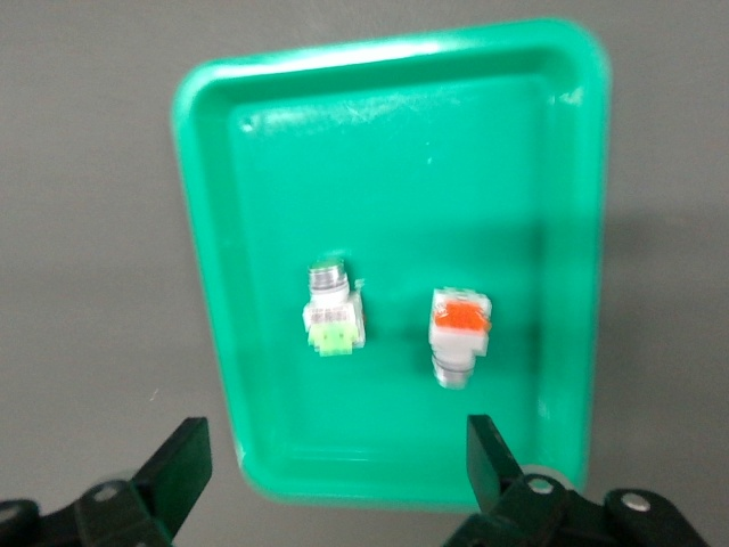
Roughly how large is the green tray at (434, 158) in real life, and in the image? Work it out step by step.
Real span ~ 33.6 cm
Edges: (383, 39), (443, 508)
Apparent span = sqrt((443 - 383)**2 + (508 - 39)**2) = 473 px
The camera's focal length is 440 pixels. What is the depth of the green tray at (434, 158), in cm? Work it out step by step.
Depth = focal length * real span / apparent span = 440 * 33.6 / 473 = 31.3 cm
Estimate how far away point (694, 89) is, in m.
0.262
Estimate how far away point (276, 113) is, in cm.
30.2
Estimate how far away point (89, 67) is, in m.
0.313
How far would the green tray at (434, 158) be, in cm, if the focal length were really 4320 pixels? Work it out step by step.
Depth = focal length * real span / apparent span = 4320 * 33.6 / 473 = 306.9 cm
